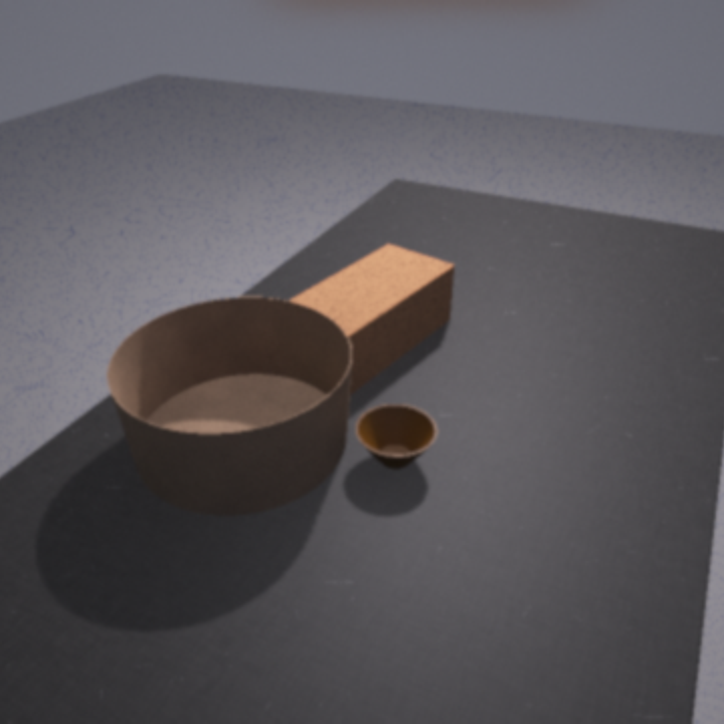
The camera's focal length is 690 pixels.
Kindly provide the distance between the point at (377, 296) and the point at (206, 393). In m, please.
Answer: 0.24m
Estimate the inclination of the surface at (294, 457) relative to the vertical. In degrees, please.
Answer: 4 deg
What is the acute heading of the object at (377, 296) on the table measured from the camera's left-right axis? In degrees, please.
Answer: 52 deg
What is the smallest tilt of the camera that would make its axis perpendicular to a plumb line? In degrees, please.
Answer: 34 deg
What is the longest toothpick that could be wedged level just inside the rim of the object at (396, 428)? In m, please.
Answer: 0.08m
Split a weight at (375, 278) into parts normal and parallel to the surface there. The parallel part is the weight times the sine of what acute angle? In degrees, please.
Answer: 0 deg
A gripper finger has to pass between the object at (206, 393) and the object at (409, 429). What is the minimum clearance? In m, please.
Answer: 0.01m
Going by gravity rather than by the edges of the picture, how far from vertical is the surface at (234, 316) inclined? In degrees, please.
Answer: 3 deg
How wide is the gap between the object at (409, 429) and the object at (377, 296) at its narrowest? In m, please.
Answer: 0.08m
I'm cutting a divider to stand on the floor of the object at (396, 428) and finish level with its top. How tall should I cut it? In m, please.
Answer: 0.04m
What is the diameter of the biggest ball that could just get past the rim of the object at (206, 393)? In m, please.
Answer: 0.25m
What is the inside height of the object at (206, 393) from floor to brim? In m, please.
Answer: 0.11m
